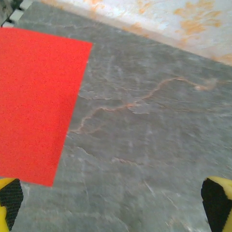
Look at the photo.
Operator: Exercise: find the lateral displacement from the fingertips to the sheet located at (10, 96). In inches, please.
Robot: 4.4 left
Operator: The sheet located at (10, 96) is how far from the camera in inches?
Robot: 8.6
